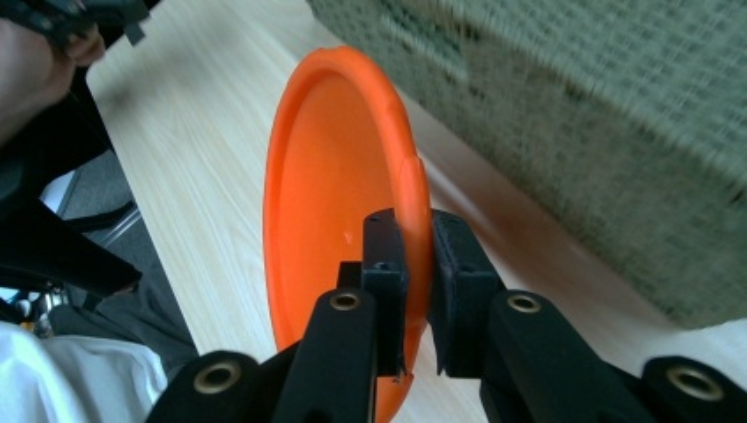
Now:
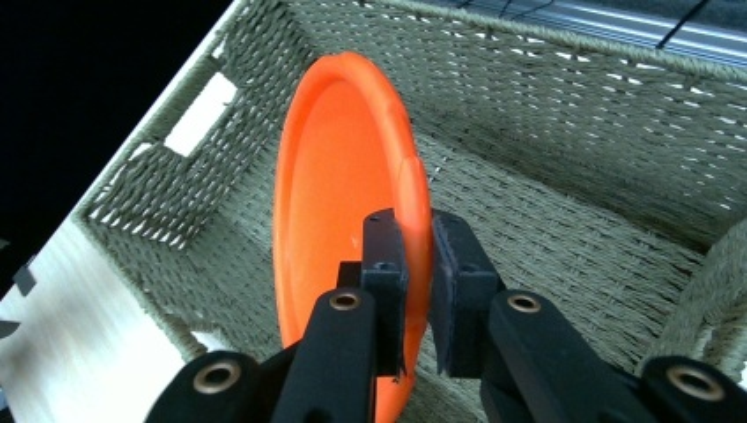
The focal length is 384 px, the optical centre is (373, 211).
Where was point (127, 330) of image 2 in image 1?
[238, 78]
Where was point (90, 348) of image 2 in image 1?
[195, 92]
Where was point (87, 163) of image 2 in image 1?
out of view
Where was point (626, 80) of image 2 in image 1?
out of view
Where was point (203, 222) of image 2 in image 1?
out of view
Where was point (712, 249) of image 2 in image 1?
out of view
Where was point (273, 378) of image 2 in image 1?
on the gripper
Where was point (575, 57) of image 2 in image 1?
out of view
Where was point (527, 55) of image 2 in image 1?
out of view
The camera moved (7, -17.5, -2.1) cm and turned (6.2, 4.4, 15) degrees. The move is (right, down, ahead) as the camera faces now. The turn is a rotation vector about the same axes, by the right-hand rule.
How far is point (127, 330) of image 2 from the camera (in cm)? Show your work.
Same point in image 1: (238, 78)
Lens distortion: small
Without the rotation = (238, 78) rotated by (-6.2, -4.4, -15) degrees = (183, 162)
Parallax in y = 162 - 330 = -168 px
Pixels from centre = 162 - 211 = -49 px
Depth = (focal length * move down - pixels from centre * move ahead) / parallax = (384 * (-17.5) - (-49) * (-2.1)) / (-168) = (-6720 - 102.9) / (-168) = -6822.9 / (-168) = 40.6 cm
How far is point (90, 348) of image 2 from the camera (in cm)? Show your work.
Same point in image 1: (195, 92)
Lens distortion: small
Without the rotation = (195, 92) rotated by (-6.2, -4.4, -15) degrees = (142, 186)
Parallax in y = 186 - 348 = -162 px
Pixels from centre = 186 - 211 = -25 px
Depth = (focal length * move down - pixels from centre * move ahead) / parallax = (384 * (-17.5) - (-25) * (-2.1)) / (-162) = (-6720 - 52.5) / (-162) = -6772.5 / (-162) = 41.8 cm
